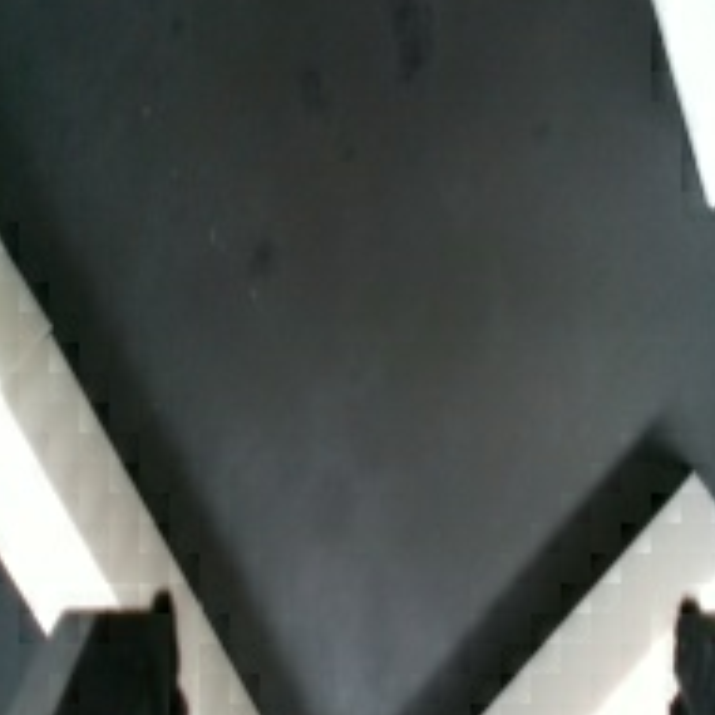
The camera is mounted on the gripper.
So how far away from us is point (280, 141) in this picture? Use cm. 18.2 cm, roughly.
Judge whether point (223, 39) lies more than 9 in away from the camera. no
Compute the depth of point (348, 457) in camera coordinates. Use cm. Maybe 20.1 cm.
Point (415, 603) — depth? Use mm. Estimated at 210 mm.
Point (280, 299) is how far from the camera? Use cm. Maybe 19.1 cm.
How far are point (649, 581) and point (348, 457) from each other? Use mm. I'd say 102 mm.
